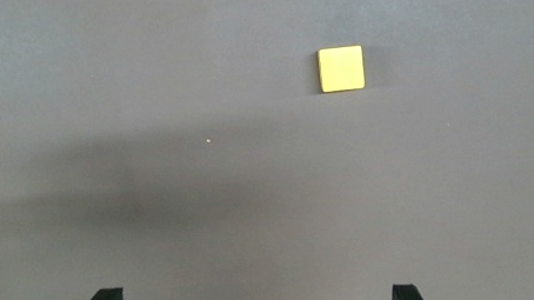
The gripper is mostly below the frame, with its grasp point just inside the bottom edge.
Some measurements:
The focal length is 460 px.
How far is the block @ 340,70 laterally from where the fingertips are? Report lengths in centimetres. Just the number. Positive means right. +7.4
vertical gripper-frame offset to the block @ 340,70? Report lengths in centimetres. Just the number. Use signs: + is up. +8.5
